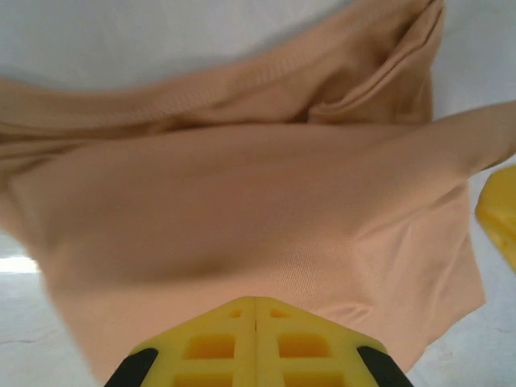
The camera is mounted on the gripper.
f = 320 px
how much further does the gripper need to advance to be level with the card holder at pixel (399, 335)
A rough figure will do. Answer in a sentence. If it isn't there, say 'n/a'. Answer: n/a
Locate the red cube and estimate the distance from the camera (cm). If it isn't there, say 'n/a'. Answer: n/a
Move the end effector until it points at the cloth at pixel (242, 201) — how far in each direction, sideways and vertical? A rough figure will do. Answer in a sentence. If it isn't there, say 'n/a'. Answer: To center the cloth at pixel (242, 201) on the tool axis, the gripper moves 1 cm to the left and 1 cm up.
